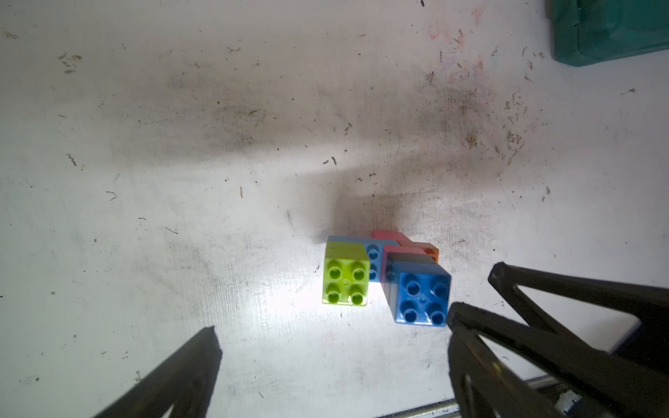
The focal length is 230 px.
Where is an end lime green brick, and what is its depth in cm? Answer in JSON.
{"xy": [347, 260], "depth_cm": 17.7}
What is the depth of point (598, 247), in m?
0.294
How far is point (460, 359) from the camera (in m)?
0.085
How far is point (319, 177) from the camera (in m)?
0.238
